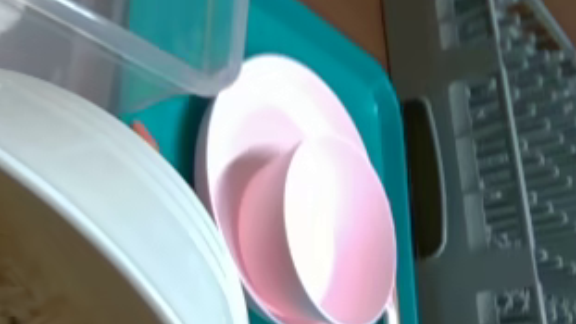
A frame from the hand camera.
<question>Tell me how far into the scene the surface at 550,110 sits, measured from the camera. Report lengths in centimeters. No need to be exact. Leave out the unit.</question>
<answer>76</answer>
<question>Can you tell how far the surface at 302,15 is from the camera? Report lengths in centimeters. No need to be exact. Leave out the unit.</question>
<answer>47</answer>
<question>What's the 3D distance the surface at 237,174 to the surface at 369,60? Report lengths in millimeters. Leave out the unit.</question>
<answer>215</answer>
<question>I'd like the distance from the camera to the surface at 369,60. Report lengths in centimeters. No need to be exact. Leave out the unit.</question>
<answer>53</answer>
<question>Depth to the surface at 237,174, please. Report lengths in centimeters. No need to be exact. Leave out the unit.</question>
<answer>36</answer>
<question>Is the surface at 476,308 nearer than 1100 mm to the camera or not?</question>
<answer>yep</answer>
